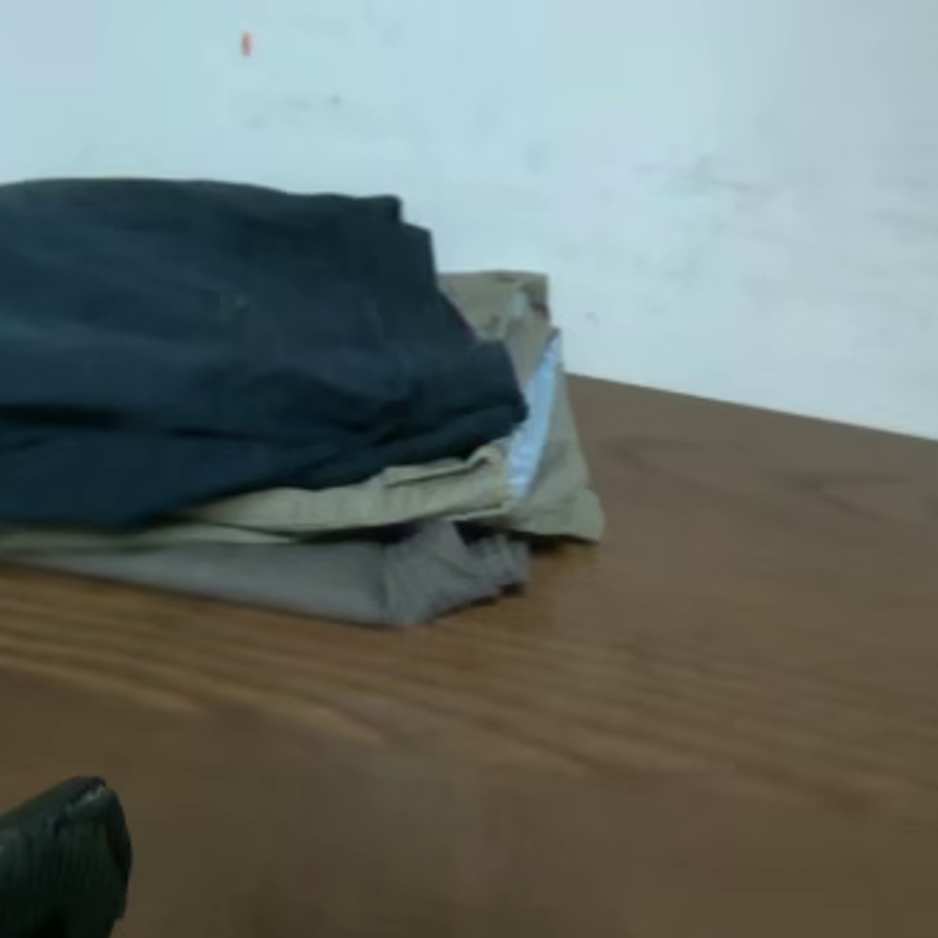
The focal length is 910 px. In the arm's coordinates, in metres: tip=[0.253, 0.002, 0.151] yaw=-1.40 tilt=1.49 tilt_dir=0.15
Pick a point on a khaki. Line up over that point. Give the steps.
Khaki: at (304, 510)
Where the gripper would land: below the image
Gap right in the image ≈ -0.074 m
Gap up in the image ≈ 0.243 m
Image right, in the arm's axes = (cos(yaw), sin(yaw)) = (cos(-1.40), sin(-1.40)) = (0.170, -0.985)
Image up, in the arm's axes = (-sin(yaw), cos(yaw)) = (0.985, 0.170)
Move = gap right × image right + gap up × image up = -0.074 × (0.170, -0.985) + 0.243 × (0.985, 0.170) = (0.227, 0.114) m
Goal = tip + move = (0.253, 0.002) + (0.227, 0.114) = (0.480, 0.116) m
Length of the move = √(0.227² + 0.114²) = 0.254 m
Lined up to begin with (within 0.02 m)? 0.254 ≥ 0.02, so no
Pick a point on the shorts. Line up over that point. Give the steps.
Shorts: at (173, 352)
Where the gripper would land: below the image
Gap right in the image ≈ -0.137 m
Gap up in the image ≈ 0.276 m
Image right, in the arm's axes = (cos(yaw), sin(yaw)) = (cos(-1.40), sin(-1.40)) = (0.170, -0.985)
Image up, in the arm's axes = (-sin(yaw), cos(yaw)) = (0.985, 0.170)
Move = gap right × image right + gap up × image up = -0.137 × (0.170, -0.985) + 0.276 × (0.985, 0.170) = (0.249, 0.182) m
Goal = tip + move = (0.253, 0.002) + (0.249, 0.182) = (0.502, 0.184) m
Length of the move = √(0.249² + 0.182²) = 0.308 m
Lined up to begin with (within 0.02 m)? 0.308 ≥ 0.02, so no
